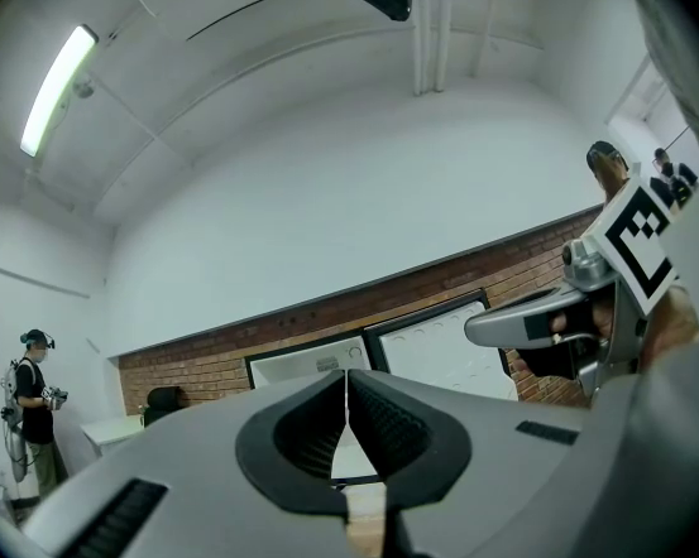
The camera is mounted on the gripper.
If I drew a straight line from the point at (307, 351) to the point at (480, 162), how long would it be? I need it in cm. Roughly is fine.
About 135 cm
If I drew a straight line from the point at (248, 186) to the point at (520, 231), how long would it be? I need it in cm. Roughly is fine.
About 165 cm
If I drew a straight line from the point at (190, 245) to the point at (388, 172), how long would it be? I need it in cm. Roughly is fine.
About 140 cm
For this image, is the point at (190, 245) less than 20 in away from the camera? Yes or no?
No
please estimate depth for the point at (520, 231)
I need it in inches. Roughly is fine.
About 31 in
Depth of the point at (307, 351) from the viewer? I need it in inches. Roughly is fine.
About 20 in
